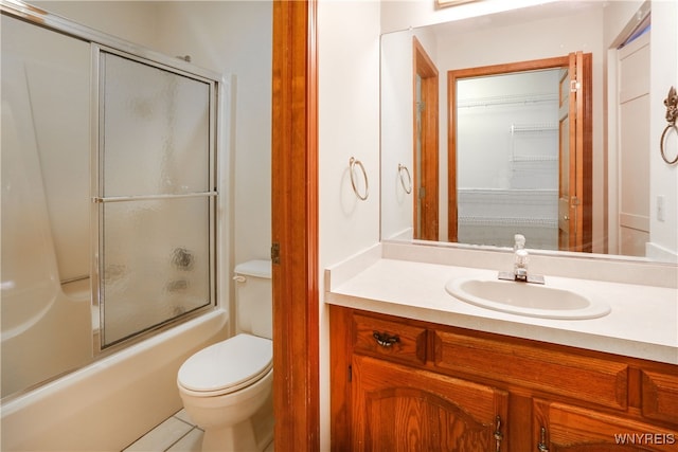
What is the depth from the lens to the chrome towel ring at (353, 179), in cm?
139.9
